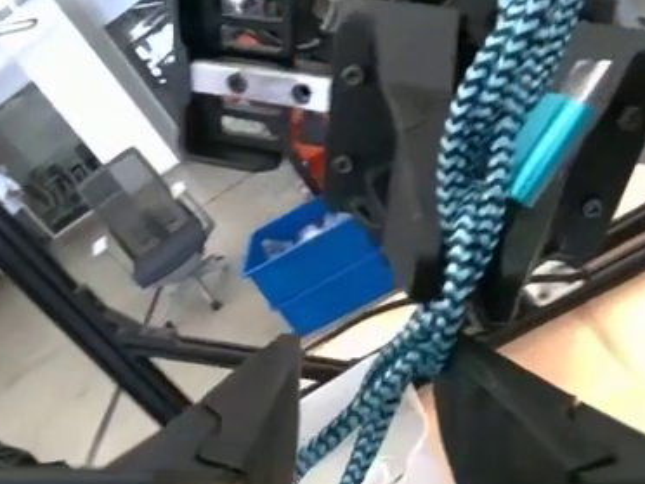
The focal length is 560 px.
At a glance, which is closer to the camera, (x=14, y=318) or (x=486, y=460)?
(x=486, y=460)

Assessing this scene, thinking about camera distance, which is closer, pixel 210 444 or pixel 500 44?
pixel 210 444

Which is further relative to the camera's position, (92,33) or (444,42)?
(92,33)

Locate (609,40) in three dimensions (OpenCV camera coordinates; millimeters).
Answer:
(62, -43, 122)

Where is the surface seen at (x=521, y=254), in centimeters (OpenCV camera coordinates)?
(3.2, 0.2, 9.2)

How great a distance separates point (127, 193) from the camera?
3369 millimetres

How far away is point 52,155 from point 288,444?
5657 mm

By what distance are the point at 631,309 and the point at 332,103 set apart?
0.492 m

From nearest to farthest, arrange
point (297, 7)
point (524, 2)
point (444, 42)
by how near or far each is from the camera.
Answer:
1. point (524, 2)
2. point (444, 42)
3. point (297, 7)

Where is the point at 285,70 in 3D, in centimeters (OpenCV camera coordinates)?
(-1.1, -5.0, 16.4)

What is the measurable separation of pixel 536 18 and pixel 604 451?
0.062 m

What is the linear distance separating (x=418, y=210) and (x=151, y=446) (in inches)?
2.16

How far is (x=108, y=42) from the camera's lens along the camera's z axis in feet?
16.226

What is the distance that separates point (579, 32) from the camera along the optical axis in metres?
0.123

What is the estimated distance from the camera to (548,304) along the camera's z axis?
0.570m

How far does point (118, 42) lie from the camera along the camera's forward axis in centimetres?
497.1

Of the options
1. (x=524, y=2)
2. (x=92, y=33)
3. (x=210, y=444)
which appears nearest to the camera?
(x=210, y=444)

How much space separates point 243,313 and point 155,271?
0.618 m

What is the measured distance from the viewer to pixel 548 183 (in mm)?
91

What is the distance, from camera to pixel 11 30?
187.73 inches

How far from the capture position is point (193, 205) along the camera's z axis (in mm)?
3508

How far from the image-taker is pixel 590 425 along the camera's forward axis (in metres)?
0.067

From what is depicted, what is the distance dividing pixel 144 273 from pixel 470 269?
129.77 inches
